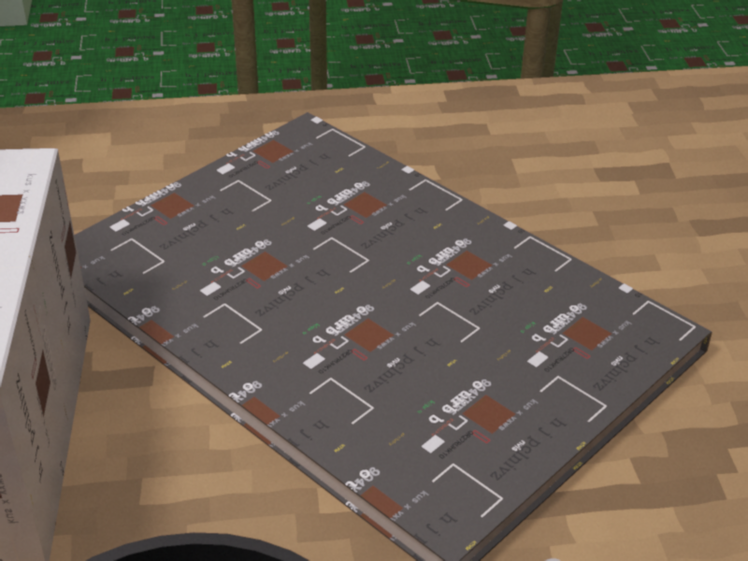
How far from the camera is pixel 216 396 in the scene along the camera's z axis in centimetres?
41.6

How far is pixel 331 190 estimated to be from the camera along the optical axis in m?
0.498

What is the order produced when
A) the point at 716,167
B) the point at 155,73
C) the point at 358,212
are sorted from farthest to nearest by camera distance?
the point at 155,73 > the point at 716,167 > the point at 358,212

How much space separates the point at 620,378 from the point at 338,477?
107 millimetres

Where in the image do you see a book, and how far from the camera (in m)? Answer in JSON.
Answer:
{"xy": [384, 332], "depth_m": 0.431}

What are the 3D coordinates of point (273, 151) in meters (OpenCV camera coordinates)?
(-0.044, -0.056, 0.519)

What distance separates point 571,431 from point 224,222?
168mm

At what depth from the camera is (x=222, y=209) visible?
48.6 cm

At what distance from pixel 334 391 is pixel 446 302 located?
6.2cm

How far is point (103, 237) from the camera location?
47.1 centimetres

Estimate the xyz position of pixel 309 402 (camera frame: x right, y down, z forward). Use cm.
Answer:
(-2.2, 4.1, 40.3)

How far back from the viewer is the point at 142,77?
2146 millimetres

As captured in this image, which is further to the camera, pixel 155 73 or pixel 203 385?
pixel 155 73

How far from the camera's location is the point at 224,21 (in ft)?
7.575

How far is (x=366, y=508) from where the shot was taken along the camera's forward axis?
377 millimetres

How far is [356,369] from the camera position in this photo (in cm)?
41.6

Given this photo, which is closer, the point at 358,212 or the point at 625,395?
the point at 625,395

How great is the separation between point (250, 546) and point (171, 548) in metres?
0.017
